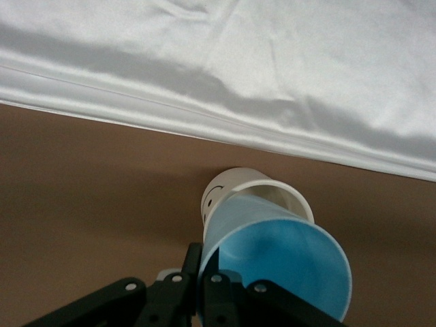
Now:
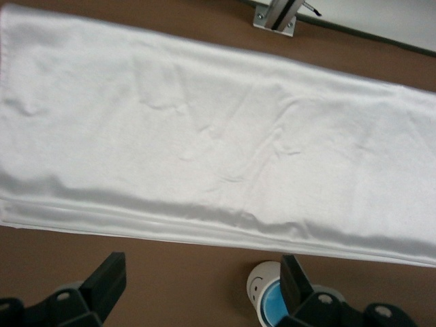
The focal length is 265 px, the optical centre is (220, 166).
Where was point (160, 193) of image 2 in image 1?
[45, 20]
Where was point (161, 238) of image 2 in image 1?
[50, 107]
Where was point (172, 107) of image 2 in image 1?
out of view
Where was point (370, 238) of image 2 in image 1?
[411, 141]
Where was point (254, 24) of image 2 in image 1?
out of view
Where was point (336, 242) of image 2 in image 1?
[356, 142]
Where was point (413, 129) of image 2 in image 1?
out of view
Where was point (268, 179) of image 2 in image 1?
[252, 18]
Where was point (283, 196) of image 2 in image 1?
[275, 53]
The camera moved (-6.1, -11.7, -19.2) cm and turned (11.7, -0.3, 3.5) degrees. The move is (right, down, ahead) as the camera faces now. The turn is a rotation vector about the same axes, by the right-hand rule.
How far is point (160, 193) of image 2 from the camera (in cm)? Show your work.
In image 1: (45, 20)
Lens distortion: small
With the camera's turn undone = (45, 20) rotated by (-11.7, 0.3, -3.5) degrees = (55, 94)
Parallax in x = 55 − 160 = -105 px
Pixels from centre = 55 − 220 = -165 px
Depth = (focal length × move right − pixels from centre × move ahead) / parallax = (265 × (-6.1) − (-165) × (-19.2)) / (-105) = (-1616.5 − 3168) / (-105) = -4784.5 / (-105) = 45.6 cm
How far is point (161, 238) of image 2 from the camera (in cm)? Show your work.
In image 1: (50, 107)
Lens distortion: small
With the camera's turn undone = (50, 107) rotated by (-11.7, 0.3, -3.5) degrees = (54, 172)
Parallax in x = 54 − 161 = -107 px
Pixels from centre = 54 − 220 = -166 px
Depth = (focal length × move right − pixels from centre × move ahead) / parallax = (265 × (-6.1) − (-166) × (-19.2)) / (-107) = (-1616.5 − 3187.2) / (-107) = -4803.7 / (-107) = 44.9 cm
